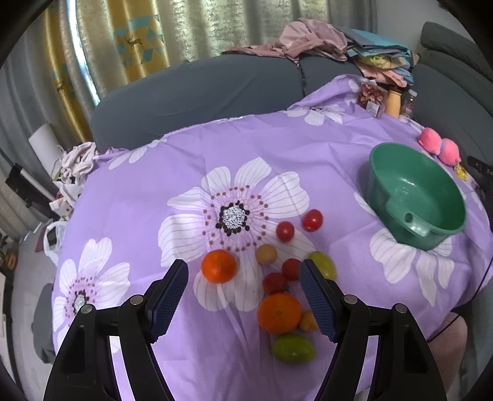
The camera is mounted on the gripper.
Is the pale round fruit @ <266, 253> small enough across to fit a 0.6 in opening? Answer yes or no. No.
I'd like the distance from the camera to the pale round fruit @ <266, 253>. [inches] 8.9 in.
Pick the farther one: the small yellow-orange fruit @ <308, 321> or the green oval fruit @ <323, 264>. The green oval fruit.
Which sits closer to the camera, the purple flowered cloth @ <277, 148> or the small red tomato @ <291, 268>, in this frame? The small red tomato.
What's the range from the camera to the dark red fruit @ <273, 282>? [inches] 7.8 in.
